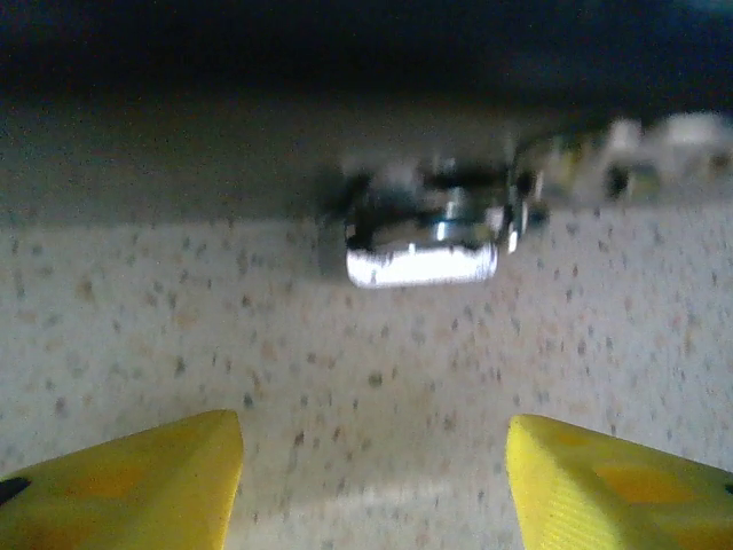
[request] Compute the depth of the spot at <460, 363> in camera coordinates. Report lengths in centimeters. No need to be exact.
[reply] I'd say 12 centimeters.
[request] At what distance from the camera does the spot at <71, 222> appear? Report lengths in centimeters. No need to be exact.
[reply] About 9 centimeters from the camera.
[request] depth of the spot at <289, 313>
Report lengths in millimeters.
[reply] That's 105 millimeters.
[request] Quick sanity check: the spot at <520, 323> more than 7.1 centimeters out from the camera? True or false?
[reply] true
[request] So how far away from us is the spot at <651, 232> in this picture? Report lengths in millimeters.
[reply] About 136 millimeters.
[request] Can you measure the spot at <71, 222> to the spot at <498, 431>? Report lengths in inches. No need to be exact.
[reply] Somewhere around 4 inches.
